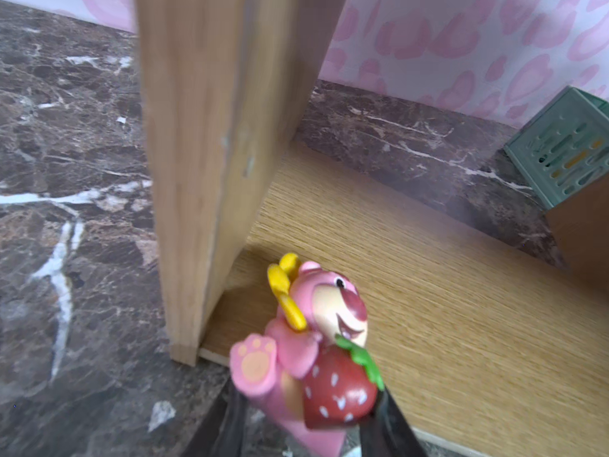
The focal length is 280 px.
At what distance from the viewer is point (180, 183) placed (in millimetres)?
53

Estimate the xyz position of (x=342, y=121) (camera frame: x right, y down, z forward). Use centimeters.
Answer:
(4.0, -10.3, 29.1)

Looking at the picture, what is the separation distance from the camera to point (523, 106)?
475 millimetres

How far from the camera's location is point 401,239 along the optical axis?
192mm

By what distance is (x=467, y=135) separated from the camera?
1.244 ft

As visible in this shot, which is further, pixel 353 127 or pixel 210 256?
pixel 353 127

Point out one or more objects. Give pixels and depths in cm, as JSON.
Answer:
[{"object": "pink bear toy", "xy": [295, 354], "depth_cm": 8.2}]

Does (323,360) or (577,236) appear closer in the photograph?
(323,360)

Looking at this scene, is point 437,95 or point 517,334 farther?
point 437,95

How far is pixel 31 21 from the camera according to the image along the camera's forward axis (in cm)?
21.8

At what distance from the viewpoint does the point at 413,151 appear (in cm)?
30.6

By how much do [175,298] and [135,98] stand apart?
0.19 m

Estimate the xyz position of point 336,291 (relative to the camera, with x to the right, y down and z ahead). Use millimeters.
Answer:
(11, 21, 100)

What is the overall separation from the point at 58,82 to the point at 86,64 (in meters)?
0.03

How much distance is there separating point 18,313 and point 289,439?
0.13 metres

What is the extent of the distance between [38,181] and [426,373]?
0.23 m

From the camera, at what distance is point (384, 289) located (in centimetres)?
16.3

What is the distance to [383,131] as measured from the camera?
12.14 inches
